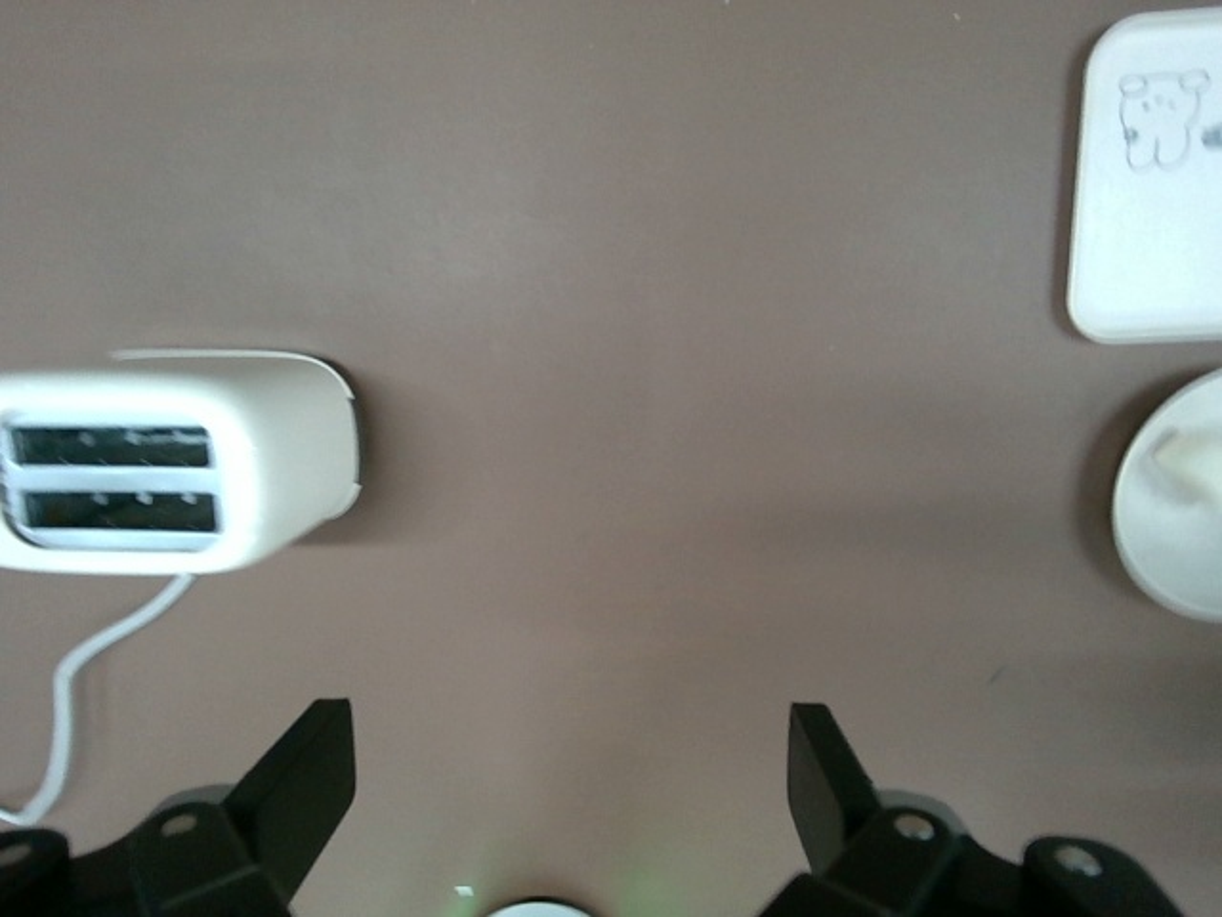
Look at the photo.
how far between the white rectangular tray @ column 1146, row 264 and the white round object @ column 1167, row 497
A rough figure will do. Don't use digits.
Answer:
Eighteen centimetres
